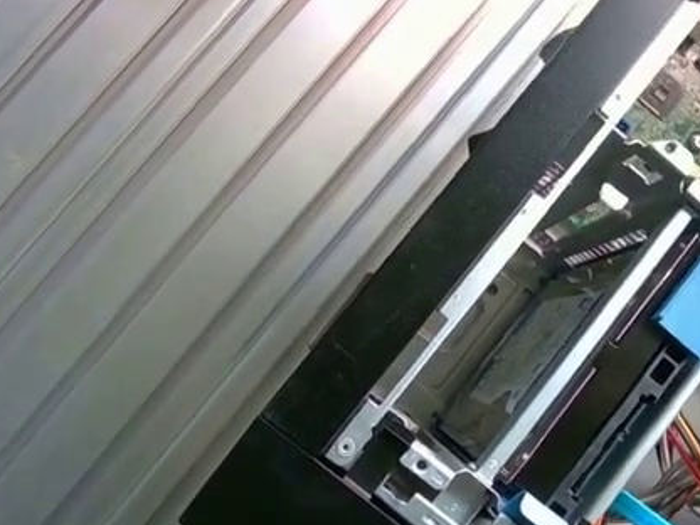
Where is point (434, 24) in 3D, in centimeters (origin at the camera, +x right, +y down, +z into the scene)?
(4.7, -13.1, 37.4)

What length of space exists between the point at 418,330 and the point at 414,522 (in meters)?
0.05

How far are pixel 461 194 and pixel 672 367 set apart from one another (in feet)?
0.29

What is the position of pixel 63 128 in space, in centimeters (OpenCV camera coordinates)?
(-14.8, -6.9, 36.4)

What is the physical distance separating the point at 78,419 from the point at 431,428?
0.597ft

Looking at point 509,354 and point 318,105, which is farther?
point 318,105

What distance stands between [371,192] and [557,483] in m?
0.21

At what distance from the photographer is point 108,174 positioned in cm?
36.3

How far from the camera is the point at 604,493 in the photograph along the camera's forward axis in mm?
199

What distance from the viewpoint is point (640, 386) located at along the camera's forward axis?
19.9 centimetres

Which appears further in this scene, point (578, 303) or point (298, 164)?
point (298, 164)

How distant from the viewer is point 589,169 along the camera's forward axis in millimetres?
237

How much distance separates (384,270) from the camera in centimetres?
18.1

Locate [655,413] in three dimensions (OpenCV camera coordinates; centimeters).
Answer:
(9.7, 4.8, 20.1)

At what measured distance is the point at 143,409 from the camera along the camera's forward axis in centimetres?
34.9

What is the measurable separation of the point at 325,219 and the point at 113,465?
0.17 m

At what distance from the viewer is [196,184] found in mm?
363

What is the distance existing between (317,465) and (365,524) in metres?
0.02

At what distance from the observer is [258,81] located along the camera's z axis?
369 millimetres

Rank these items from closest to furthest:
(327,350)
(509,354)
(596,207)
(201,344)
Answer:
(327,350) → (596,207) → (509,354) → (201,344)

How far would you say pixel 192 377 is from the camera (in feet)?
1.15

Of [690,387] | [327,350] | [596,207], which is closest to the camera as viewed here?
[327,350]

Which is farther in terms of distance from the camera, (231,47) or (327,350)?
(231,47)
